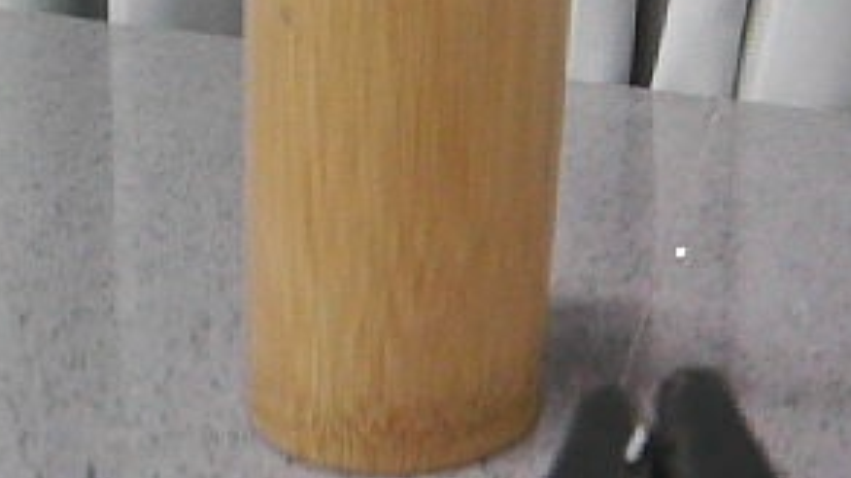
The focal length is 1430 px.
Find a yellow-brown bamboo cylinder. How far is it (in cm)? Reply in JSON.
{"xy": [403, 56], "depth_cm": 32.6}
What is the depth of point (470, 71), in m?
0.33
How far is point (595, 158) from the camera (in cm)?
60.5
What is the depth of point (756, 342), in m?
0.45
